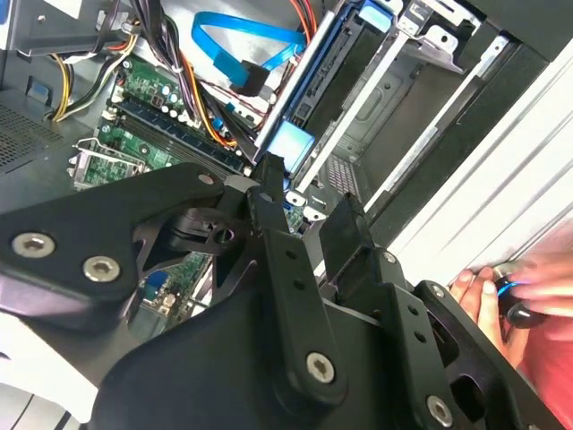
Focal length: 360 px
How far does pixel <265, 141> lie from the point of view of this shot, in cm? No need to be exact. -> Roughly 23 cm from the viewpoint.
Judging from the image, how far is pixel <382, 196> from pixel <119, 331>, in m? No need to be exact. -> It comes to 0.17 m.
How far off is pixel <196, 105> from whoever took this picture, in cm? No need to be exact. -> Its depth is about 30 cm.
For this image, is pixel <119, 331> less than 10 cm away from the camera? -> yes
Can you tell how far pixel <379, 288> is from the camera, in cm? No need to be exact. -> Roughly 11 cm.
